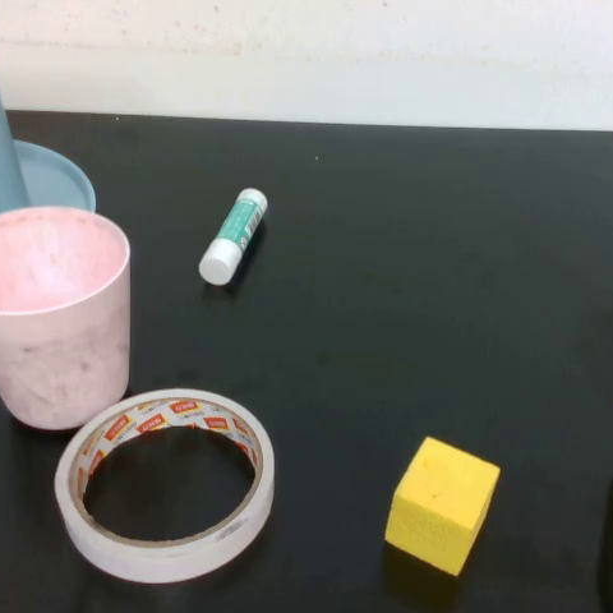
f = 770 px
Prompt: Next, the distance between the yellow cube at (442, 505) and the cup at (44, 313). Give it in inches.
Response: 6.9 in or so.

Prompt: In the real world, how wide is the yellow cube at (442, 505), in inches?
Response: About 1.4 in, judging by the image.

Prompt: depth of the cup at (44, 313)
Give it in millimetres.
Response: 311 mm, roughly.

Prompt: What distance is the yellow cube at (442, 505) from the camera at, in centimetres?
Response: Approximately 30.4 cm.

